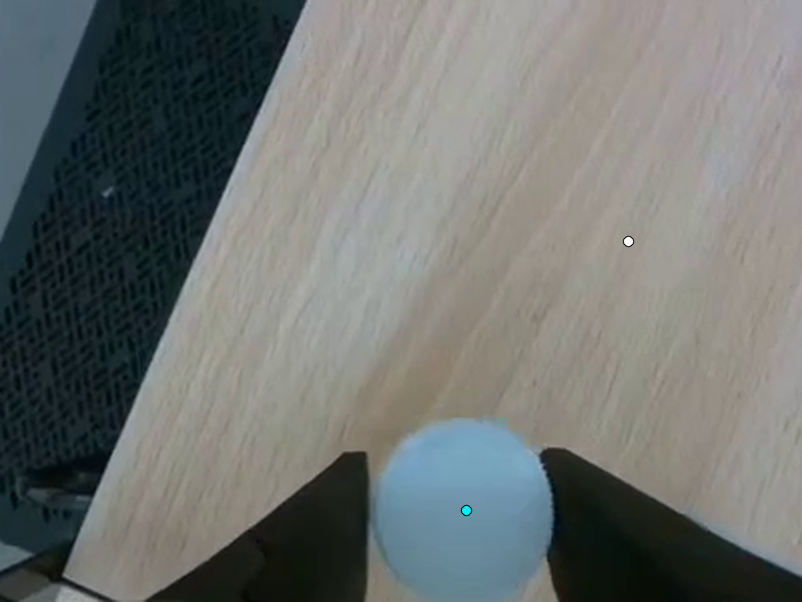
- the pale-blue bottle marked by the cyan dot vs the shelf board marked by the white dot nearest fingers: the pale-blue bottle
